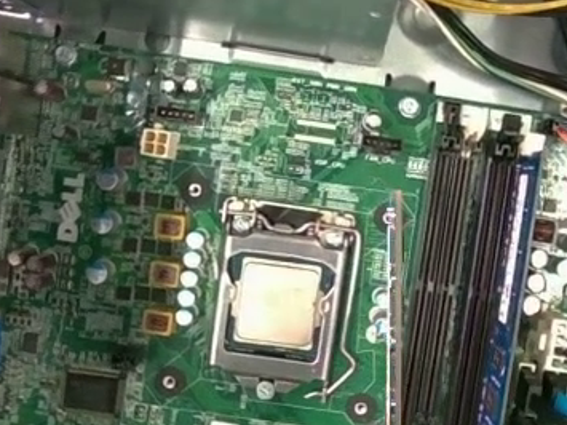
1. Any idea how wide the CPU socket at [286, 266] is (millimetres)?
50 millimetres
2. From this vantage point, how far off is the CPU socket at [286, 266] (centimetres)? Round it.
24 centimetres
